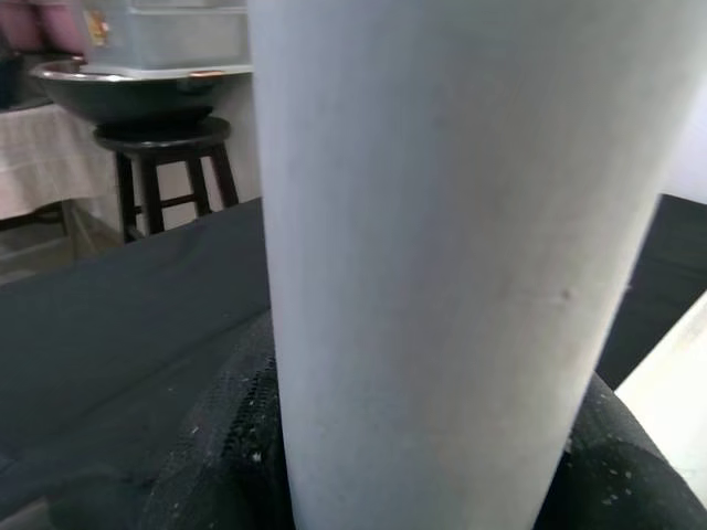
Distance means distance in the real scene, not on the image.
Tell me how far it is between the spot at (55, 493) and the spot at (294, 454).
8.3in.
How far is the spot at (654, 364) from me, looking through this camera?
11.3in.
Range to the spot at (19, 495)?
8.1in.
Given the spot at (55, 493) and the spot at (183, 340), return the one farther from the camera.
The spot at (183, 340).
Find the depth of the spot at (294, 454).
2.4in.
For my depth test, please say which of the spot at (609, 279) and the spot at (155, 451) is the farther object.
The spot at (155, 451).
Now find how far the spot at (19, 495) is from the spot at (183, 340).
4.4in.
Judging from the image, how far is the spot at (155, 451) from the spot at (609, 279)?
9.2in.
